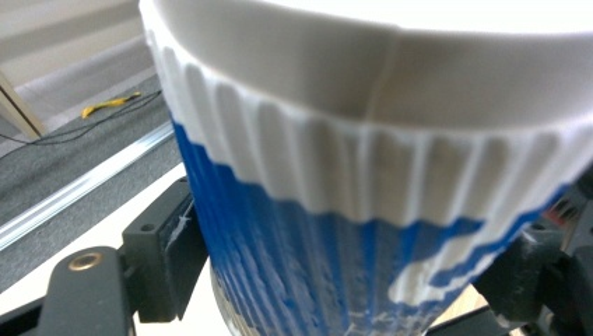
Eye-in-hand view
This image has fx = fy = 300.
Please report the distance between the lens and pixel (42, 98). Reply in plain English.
Pixel (42, 98) sits 1473 millimetres from the camera.

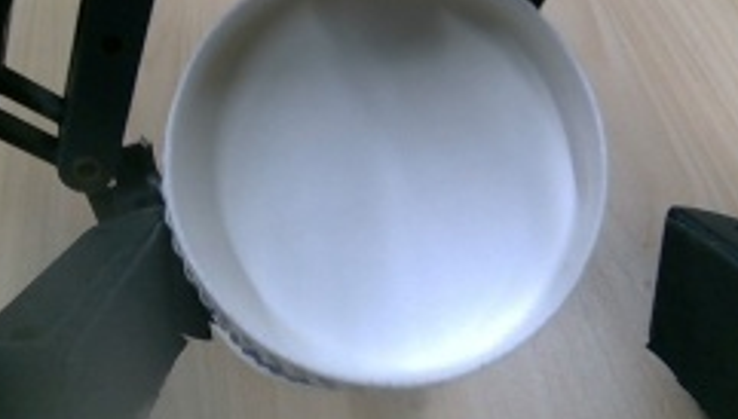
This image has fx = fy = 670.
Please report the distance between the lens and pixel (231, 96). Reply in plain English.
Pixel (231, 96) sits 76 millimetres from the camera.

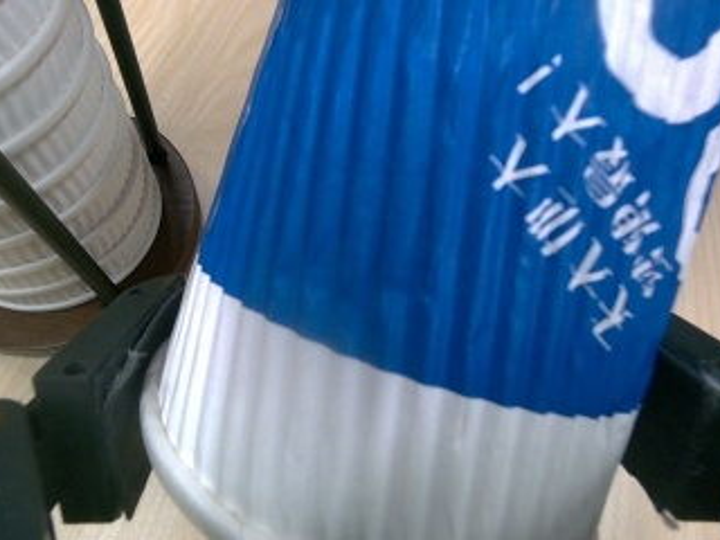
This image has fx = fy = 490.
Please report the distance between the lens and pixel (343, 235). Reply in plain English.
Pixel (343, 235) sits 48 millimetres from the camera.

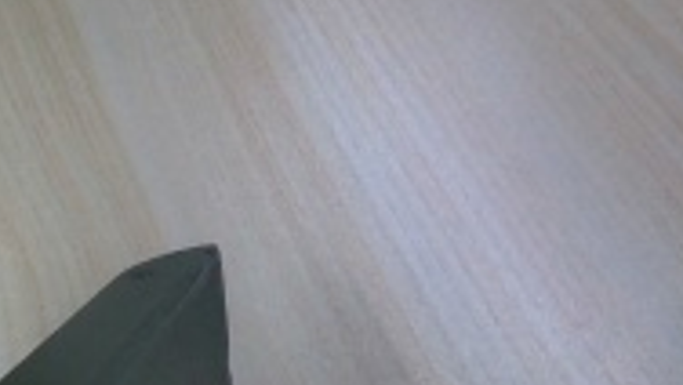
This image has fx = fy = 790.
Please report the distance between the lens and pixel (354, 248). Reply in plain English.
Pixel (354, 248) sits 127 millimetres from the camera.

